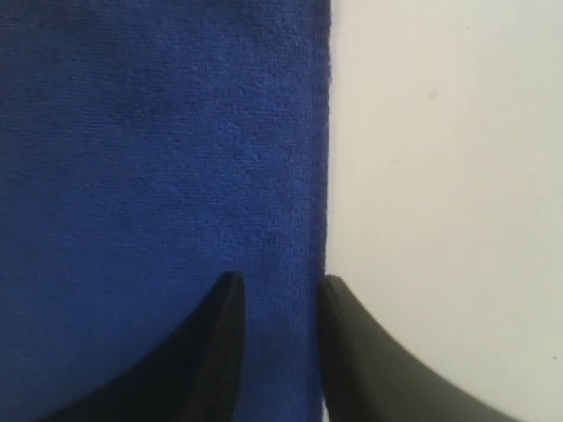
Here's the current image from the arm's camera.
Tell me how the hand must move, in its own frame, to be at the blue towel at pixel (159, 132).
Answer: Left: 3.7 centimetres / up: 4.2 centimetres / forward: 3.3 centimetres.
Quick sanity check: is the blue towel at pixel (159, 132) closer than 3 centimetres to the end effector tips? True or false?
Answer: False.
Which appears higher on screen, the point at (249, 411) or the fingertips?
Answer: The fingertips.
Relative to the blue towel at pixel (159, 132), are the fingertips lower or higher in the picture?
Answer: Lower.
